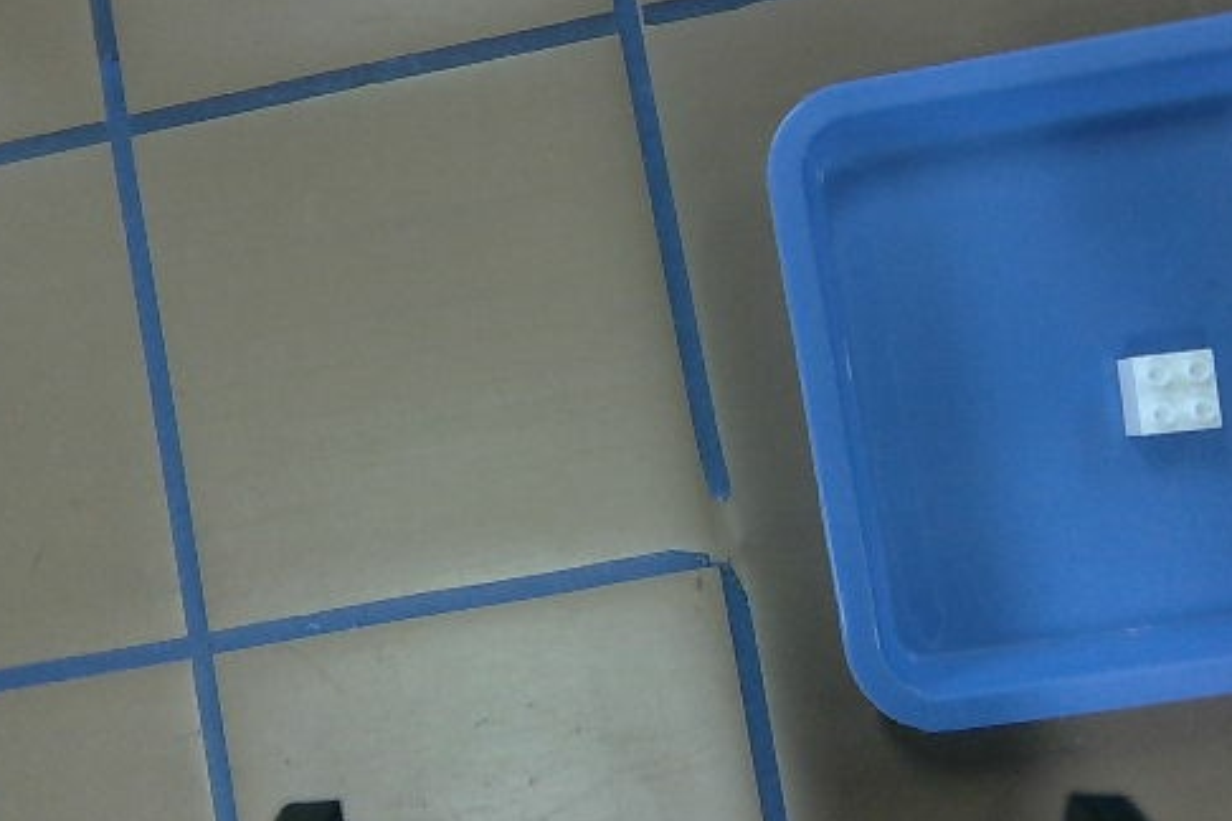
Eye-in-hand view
Moving sideways, through which edge could the block seen at (1167, 391) leave the frame only after the longer trip: right or left?
Left

To centre the blue tray seen at (1015, 221) in the next shot, should the wrist yaw left or right?
Right

Suppose a robot must pull the block seen at (1167, 391), not push it, so it lines up with the image centre. Which side of the block seen at (1167, 391) should the gripper hold, right or left?
Left

